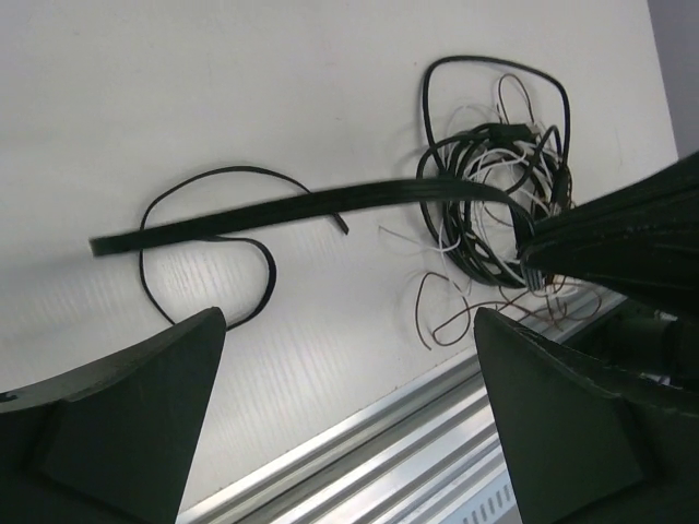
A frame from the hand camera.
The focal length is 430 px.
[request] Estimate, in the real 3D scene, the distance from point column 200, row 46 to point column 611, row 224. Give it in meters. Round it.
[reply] approximately 0.28 m
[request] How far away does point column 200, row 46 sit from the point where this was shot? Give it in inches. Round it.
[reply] approximately 12 in
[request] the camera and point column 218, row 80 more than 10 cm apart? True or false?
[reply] true
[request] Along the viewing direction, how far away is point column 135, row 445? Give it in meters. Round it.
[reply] approximately 0.09 m
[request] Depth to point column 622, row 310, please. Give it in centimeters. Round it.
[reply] approximately 50 cm
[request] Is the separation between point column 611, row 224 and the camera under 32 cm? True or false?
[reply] true
